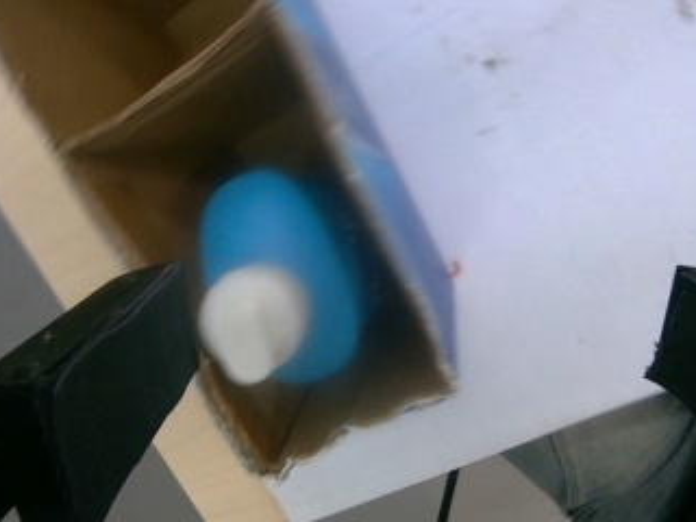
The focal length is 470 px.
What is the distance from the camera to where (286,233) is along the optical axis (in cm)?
17.7

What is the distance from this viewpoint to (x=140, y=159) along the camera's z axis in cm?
21.8

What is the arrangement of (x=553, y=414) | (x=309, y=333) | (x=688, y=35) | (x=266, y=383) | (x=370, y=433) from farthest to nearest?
(x=370, y=433) → (x=553, y=414) → (x=688, y=35) → (x=266, y=383) → (x=309, y=333)

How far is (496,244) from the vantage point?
0.320 m

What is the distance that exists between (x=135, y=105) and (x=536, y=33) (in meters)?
0.242

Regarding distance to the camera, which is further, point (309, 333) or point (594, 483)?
point (594, 483)

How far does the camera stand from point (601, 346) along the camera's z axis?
0.322m

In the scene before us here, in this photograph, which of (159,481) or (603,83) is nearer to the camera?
(603,83)

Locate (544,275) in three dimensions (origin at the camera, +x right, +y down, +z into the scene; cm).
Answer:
(13.7, 1.0, 31.8)

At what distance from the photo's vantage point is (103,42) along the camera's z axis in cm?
24.4

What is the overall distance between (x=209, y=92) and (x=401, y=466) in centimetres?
30.7

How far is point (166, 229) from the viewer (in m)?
0.216

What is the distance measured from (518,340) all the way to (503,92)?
0.171 metres

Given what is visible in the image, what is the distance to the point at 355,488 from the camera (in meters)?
0.382

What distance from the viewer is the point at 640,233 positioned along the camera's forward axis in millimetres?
301

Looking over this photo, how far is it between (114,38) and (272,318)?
20.0 cm

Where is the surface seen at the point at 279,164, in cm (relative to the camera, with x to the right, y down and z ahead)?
(-4.7, -6.7, 33.2)

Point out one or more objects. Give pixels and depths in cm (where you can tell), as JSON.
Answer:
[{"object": "box", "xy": [396, 251]}, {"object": "bottle", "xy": [281, 288], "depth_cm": 15.5}]
